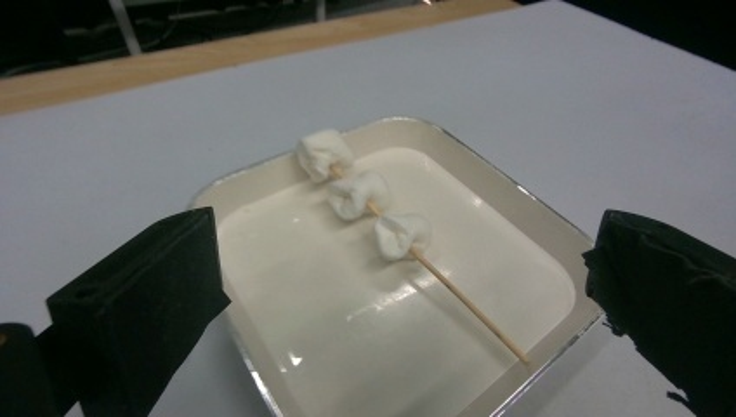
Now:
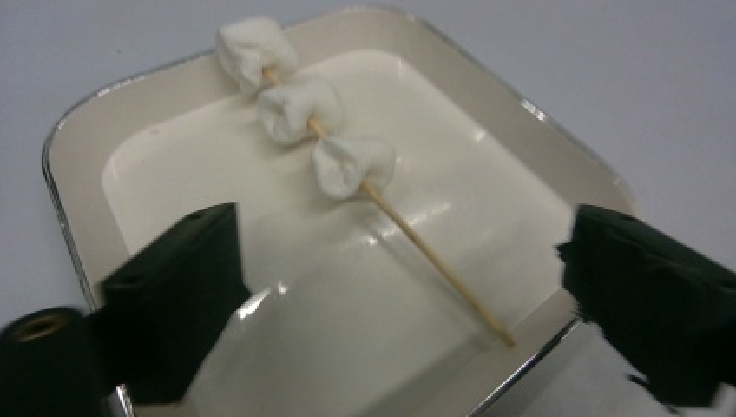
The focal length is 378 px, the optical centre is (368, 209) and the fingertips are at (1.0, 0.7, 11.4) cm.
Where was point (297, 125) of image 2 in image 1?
[360, 206]
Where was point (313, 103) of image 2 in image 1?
[371, 190]
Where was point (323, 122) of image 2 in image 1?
[377, 203]
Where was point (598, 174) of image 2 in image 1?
[578, 239]
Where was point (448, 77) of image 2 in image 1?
[462, 169]
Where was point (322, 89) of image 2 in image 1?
[376, 180]
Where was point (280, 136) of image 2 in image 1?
[347, 214]
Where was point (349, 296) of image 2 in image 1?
[402, 329]
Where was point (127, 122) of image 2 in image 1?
[229, 203]
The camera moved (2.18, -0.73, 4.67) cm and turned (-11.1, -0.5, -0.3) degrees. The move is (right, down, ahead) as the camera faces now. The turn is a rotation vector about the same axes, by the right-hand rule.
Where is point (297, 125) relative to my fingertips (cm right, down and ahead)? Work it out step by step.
Match in image 1: (360, 206)
Lens distortion: small
Without the rotation = (360, 206) rotated by (11.1, 0.5, 0.3) degrees = (363, 132)
Parallax in x = 363 - 297 = 66 px
Pixels from centre = 363 - 368 = -5 px
Depth = (focal length * move right - pixels from centre * move ahead) / parallax = (378 * 2.18 - (-5) * 4.67) / 66 = (824.04 - (-23.35)) / 66 = 847.39 / 66 = 12.8 cm
Right of the camera = (x - centre x) * depth / focal length = (297 - 368) * 12.8 / 378 = -2.4 cm
Down from the camera = (y - centre y) * depth / focal length = (125 - 209) * 12.8 / 378 = -2.8 cm
From the fingertips = (right, down, depth) - fingertips = (-2.4, -2.8, 12.8) - (1.0, 0.7, 11.4) = (-3.4, -3.5, 1.4) cm
Between the fingers? no
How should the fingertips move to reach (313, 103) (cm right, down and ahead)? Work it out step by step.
Match in image 1: (371, 190)
Lens distortion: small
Without the rotation = (371, 190) rotated by (11.1, 0.5, 0.3) degrees = (375, 115)
Parallax in x = 375 - 313 = 62 px
Pixels from centre = 375 - 368 = 7 px
Depth = (focal length * move right - pixels from centre * move ahead) / parallax = (378 * 2.18 - 7 * 4.67) / 62 = (824.04 - 32.69) / 62 = 791.35 / 62 = 12.8 cm
Right of the camera = (x - centre x) * depth / focal length = (313 - 368) * 12.8 / 378 = -1.9 cm
Down from the camera = (y - centre y) * depth / focal length = (103 - 209) * 12.8 / 378 = -3.6 cm
From the fingertips = (right, down, depth) - fingertips = (-1.9, -3.6, 12.8) - (1.0, 0.7, 11.4) = (-2.9, -4.3, 1.4) cm
Between the fingers? no
